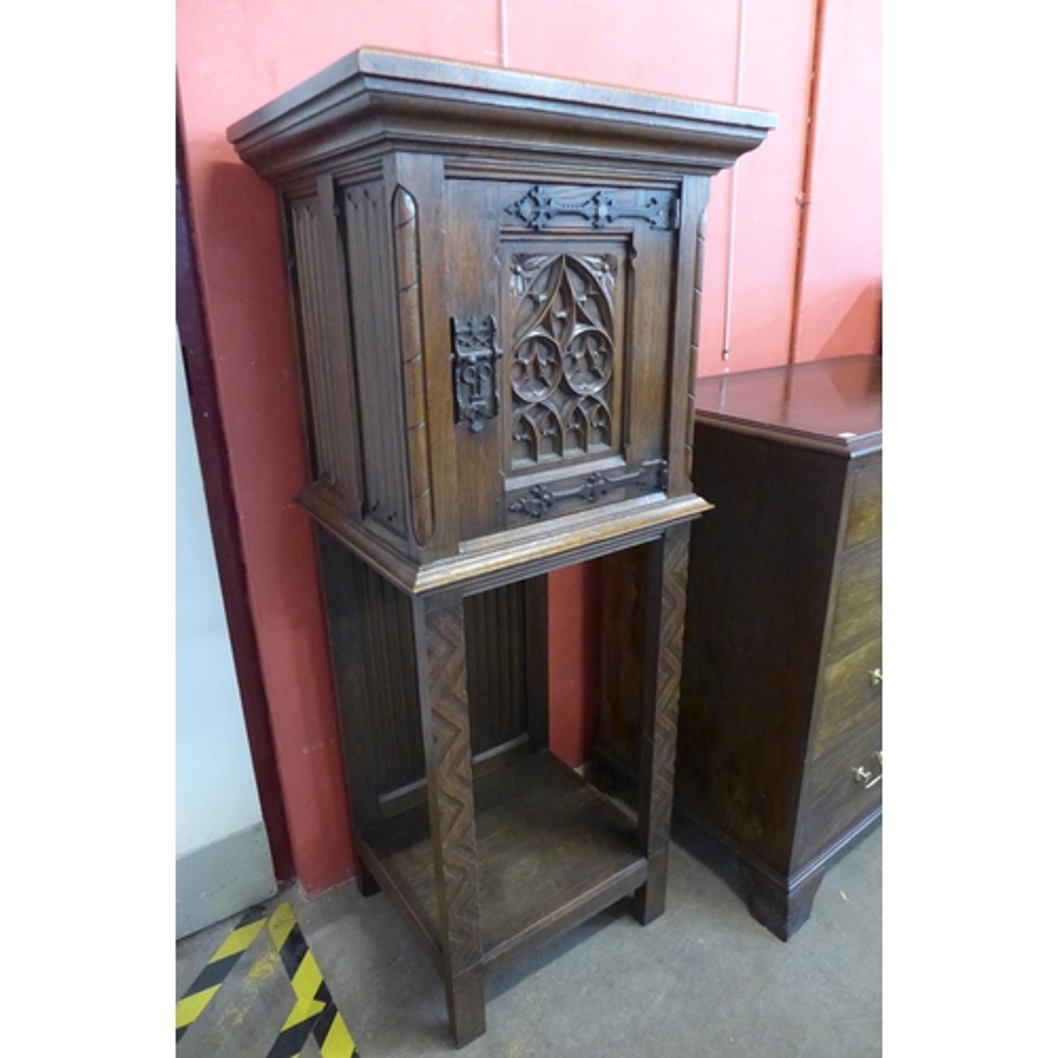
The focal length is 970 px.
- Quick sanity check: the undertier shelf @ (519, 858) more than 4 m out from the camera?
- no
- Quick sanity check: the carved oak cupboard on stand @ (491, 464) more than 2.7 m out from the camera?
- no
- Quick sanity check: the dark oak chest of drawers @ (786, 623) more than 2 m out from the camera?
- no
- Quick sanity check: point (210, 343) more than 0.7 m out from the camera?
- yes
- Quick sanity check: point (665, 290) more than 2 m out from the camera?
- no
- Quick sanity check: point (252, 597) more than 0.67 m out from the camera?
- yes
